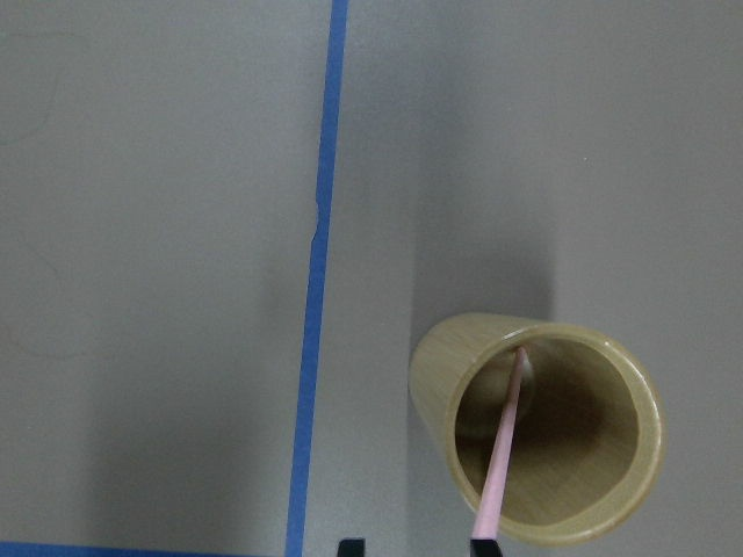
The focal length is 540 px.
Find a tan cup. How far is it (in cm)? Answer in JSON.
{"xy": [586, 453], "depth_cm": 23.2}
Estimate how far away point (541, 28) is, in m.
0.342
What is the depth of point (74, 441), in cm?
30.8
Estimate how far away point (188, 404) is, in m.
0.313
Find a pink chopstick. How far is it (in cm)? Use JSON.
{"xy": [489, 513], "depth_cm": 19.0}
